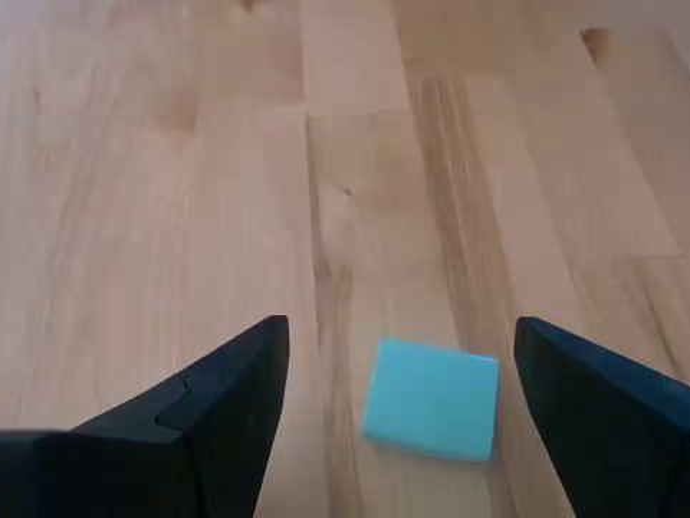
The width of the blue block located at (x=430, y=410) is 4 cm.
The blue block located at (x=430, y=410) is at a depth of 13 cm.
